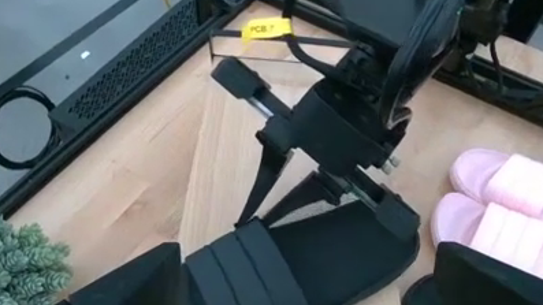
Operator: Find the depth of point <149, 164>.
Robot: Its depth is about 24.2 inches.
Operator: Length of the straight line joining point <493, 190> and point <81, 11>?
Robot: Around 81.8 inches.
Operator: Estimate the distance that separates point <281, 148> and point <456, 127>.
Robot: roughly 18.0 inches
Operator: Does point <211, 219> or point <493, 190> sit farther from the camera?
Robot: Point <493, 190> is further away.
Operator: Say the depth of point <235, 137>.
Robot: Around 18.1 inches.
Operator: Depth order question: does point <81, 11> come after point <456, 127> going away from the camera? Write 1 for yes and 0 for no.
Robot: 1
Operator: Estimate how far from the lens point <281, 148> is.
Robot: Somewhere near 12.5 inches.
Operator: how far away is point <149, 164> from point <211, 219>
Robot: My estimate is 9.6 inches.
